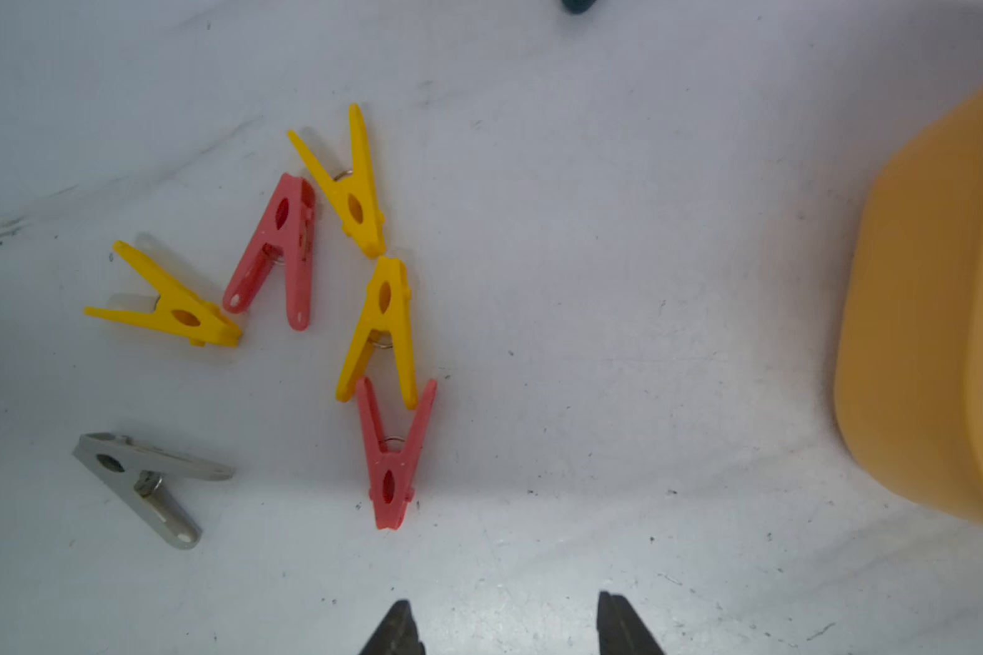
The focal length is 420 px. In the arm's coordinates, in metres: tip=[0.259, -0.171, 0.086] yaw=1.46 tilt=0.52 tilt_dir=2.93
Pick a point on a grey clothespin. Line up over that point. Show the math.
Grey clothespin: at (130, 464)
Spot straight below the gripper: (485, 519)
Offset right in the picture ≈ -0.132 m
Offset up in the picture ≈ 0.024 m
Picture right, in the arm's axes = (cos(yaw), sin(yaw)) = (cos(1.46), sin(1.46)) = (0.111, 0.994)
Picture up, in the arm's axes = (-sin(yaw), cos(yaw)) = (-0.994, 0.111)
Move = offset right × picture right + offset up × picture up = -0.132 × (0.111, 0.994) + 0.024 × (-0.994, 0.111) = (-0.039, -0.129) m
Target = tip + move = (0.259, -0.171) + (-0.039, -0.129) = (0.220, -0.300) m
Distance to move = √((-0.039)² + (-0.129)²) = 0.135 m
Lined up already (within 0.02 m)? 0.135 ≥ 0.02, so no
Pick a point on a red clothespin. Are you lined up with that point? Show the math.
Red clothespin: at (285, 227)
Spot straight below the gripper: (485, 519)
Offset right in the picture ≈ -0.075 m
Offset up in the picture ≈ 0.106 m
Picture right, in the arm's axes = (cos(yaw), sin(yaw)) = (cos(1.46), sin(1.46)) = (0.111, 0.994)
Picture up, in the arm's axes = (-sin(yaw), cos(yaw)) = (-0.994, 0.111)
Move = offset right × picture right + offset up × picture up = -0.075 × (0.111, 0.994) + 0.106 × (-0.994, 0.111) = (-0.114, -0.063) m
Target = tip + move = (0.259, -0.171) + (-0.114, -0.063) = (0.145, -0.234) m
Distance to move = √((-0.114)² + (-0.063)²) = 0.130 m
Lined up (within 0.02 m)? 0.130 ≥ 0.02, so no
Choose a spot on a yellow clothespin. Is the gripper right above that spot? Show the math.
Yellow clothespin: at (184, 316)
Spot straight below the gripper: (485, 519)
Offset right in the picture ≈ -0.115 m
Offset up in the picture ≈ 0.076 m
Picture right, in the arm's axes = (cos(yaw), sin(yaw)) = (cos(1.46), sin(1.46)) = (0.111, 0.994)
Picture up, in the arm's axes = (-sin(yaw), cos(yaw)) = (-0.994, 0.111)
Move = offset right × picture right + offset up × picture up = -0.115 × (0.111, 0.994) + 0.076 × (-0.994, 0.111) = (-0.088, -0.106) m
Target = tip + move = (0.259, -0.171) + (-0.088, -0.106) = (0.171, -0.277) m
Distance to move = √((-0.088)² + (-0.106)²) = 0.138 m
Lined up (within 0.02 m)? 0.138 ≥ 0.02, so no
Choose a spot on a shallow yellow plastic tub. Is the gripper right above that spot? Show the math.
Shallow yellow plastic tub: at (913, 363)
Spot straight below the gripper: (485, 519)
Offset right in the picture ≈ 0.126 m
Offset up in the picture ≈ 0.054 m
Picture right, in the arm's axes = (cos(yaw), sin(yaw)) = (cos(1.46), sin(1.46)) = (0.111, 0.994)
Picture up, in the arm's axes = (-sin(yaw), cos(yaw)) = (-0.994, 0.111)
Move = offset right × picture right + offset up × picture up = 0.126 × (0.111, 0.994) + 0.054 × (-0.994, 0.111) = (-0.040, 0.131) m
Target = tip + move = (0.259, -0.171) + (-0.040, 0.131) = (0.219, -0.040) m
Distance to move = √((-0.040)² + 0.131²) = 0.137 m
Lined up (within 0.02 m)? 0.137 ≥ 0.02, so no
